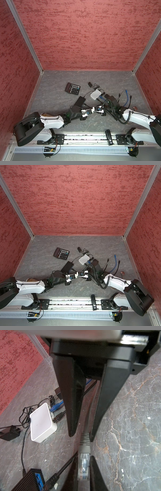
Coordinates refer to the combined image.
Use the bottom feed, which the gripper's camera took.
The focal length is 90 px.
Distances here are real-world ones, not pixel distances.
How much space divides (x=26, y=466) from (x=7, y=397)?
1.494 feet

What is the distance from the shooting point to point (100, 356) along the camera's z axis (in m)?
0.07

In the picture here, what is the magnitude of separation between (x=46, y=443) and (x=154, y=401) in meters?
0.27

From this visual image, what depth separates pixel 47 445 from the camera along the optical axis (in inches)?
9.52

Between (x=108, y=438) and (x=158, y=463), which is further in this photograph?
(x=108, y=438)

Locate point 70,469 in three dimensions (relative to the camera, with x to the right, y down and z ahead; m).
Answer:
(-0.008, 0.046, 0.076)

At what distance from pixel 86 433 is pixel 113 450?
0.301 feet

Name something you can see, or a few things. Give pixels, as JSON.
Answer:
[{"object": "grey cable", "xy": [86, 420]}]

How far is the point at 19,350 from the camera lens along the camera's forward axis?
58.4 cm

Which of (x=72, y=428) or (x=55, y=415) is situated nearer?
(x=72, y=428)

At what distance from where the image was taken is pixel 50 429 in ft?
0.79

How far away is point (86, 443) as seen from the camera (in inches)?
3.88

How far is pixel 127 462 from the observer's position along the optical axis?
5.79 inches

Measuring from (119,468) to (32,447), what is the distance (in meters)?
0.23

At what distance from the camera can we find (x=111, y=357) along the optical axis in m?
0.07

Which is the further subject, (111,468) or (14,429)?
(14,429)

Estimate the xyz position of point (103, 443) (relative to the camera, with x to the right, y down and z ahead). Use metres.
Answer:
(0.046, 0.062, 0.180)

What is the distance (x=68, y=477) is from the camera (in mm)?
68
